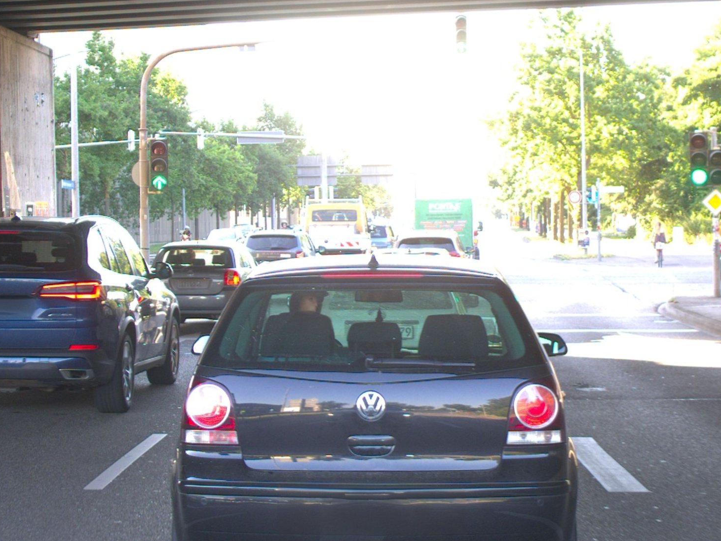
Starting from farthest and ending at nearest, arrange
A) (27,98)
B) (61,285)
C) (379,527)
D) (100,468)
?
(27,98)
(61,285)
(100,468)
(379,527)

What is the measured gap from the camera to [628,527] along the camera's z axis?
920 cm

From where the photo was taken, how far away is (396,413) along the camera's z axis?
610 centimetres

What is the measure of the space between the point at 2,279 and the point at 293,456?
26.9ft

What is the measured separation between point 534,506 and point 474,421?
37 cm

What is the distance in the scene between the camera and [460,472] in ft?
19.9

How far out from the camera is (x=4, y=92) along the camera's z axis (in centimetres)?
2594

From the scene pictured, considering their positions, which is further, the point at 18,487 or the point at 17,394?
the point at 17,394

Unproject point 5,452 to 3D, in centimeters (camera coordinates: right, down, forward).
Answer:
(-254, 130, 1209)

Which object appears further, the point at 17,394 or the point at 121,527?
the point at 17,394

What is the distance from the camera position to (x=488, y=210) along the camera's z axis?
5140 cm

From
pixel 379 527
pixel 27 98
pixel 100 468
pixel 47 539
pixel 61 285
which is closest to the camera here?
pixel 379 527

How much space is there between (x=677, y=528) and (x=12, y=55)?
19462 millimetres

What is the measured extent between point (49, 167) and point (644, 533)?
21268 millimetres

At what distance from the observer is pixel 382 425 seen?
612 centimetres

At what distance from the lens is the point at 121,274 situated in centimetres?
1454

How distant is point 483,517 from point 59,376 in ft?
27.1

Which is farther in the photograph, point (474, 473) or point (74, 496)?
point (74, 496)

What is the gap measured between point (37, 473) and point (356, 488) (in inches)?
220

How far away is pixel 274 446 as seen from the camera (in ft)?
20.3

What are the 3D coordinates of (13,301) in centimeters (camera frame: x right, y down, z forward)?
(-281, 25, 1366)

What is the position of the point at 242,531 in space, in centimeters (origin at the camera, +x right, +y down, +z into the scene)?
(-43, 93, 609)

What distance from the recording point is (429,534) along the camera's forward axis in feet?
19.6
